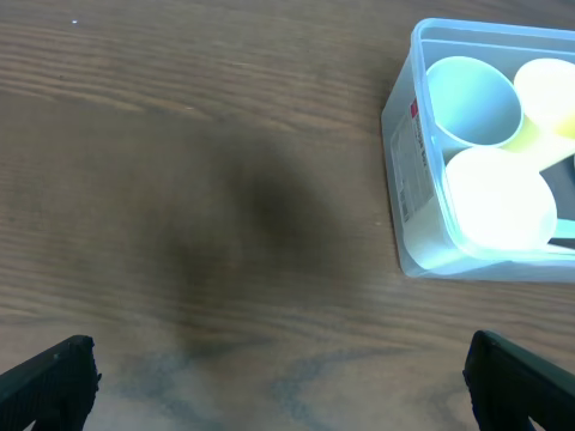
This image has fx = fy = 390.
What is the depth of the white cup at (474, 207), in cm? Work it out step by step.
Physical size ≈ 7.3 cm
Opposite edges: (457, 154), (492, 263)
Apparent size = √((492 − 457)² + (263 − 154)²) = 114 px
Depth = focal length × physical size ÷ apparent size = 390 × 7.3 ÷ 114 = 25.0 cm
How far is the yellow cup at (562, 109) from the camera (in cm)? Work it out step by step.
Physical size ≈ 7.6 cm
Opposite edges: (553, 163), (571, 64)
Apparent size = √((571 − 553)² + (163 − 64)²) = 101 px
Depth = focal length × physical size ÷ apparent size = 390 × 7.6 ÷ 101 = 29.3 cm
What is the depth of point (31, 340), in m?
0.263
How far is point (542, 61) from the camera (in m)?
0.296
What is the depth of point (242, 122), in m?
0.350
